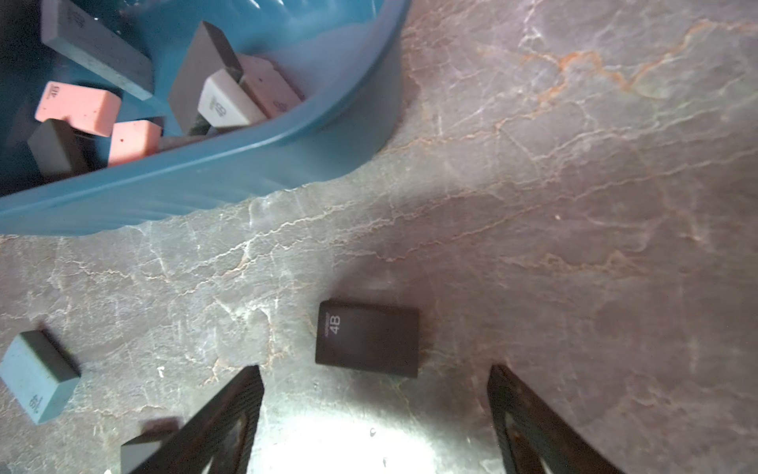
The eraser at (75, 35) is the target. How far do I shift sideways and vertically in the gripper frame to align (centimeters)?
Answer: 14.7 cm left, then 11.0 cm up
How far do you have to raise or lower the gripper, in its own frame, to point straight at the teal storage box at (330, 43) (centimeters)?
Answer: 10.9 cm up
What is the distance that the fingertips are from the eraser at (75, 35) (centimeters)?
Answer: 20.6 cm
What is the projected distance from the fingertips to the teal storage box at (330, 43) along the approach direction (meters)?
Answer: 0.106 m
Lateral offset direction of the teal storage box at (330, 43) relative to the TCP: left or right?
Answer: left
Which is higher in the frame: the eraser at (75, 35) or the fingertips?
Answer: the eraser at (75, 35)
